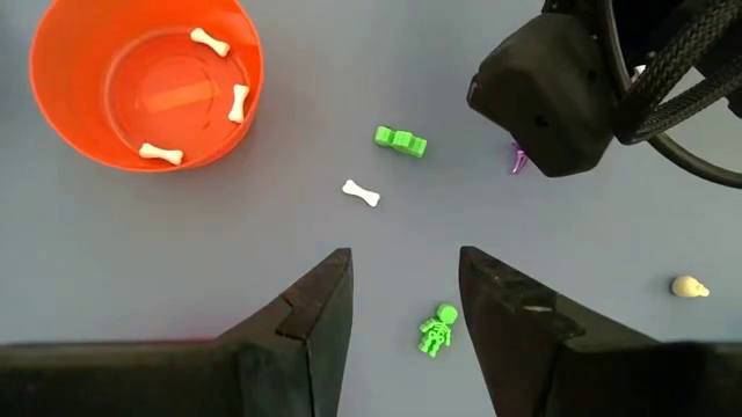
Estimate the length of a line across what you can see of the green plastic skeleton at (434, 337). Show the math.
True size ≈ 3.4 cm
Endpoints: (430, 356), (443, 304)
Size in pixels = √((443 - 430)² + (356 - 304)²) = 54 px
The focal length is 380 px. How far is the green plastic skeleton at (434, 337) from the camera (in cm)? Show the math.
Depth = focal length · true size / size in pixels = 380 · 3.4 / 54 = 23.9 cm
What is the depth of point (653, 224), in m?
0.287
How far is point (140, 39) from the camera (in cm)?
24.0
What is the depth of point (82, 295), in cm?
22.8
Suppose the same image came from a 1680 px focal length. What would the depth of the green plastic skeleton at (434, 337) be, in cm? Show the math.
Depth = focal length · true size / size in pixels = 1680 · 3.4 / 54 = 105.8 cm
